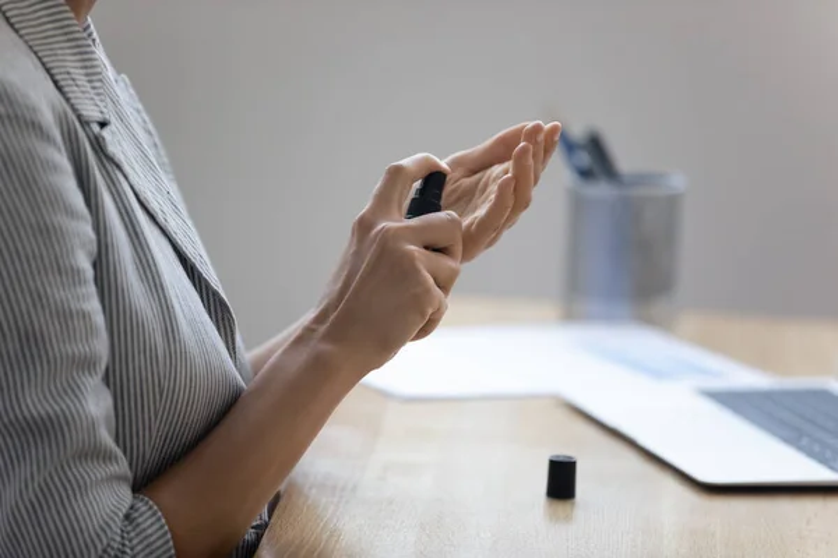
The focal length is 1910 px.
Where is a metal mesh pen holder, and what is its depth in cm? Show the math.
Position in the image: (625, 249)
Edge pixels: (612, 320), (636, 175)
Apparent size = sqrt((636 - 612)^2 + (320 - 175)^2) = 147 px
Actual size ≈ 10.1 cm
Distance from the camera = focal length * actual size / apparent size = 1910 * 10.1 / 147 = 131.2 cm
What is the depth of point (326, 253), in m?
1.765
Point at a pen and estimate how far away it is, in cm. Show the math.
Position in the image: (601, 158)
Edge pixels: (590, 133), (613, 182)
Apparent size = sqrt((613 - 590)^2 + (182 - 133)^2) = 54 px
Actual size ≈ 3.8 cm
Distance from the camera = focal length * actual size / apparent size = 1910 * 3.8 / 54 = 134.4 cm
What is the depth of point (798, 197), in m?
1.693
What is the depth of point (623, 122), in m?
1.706
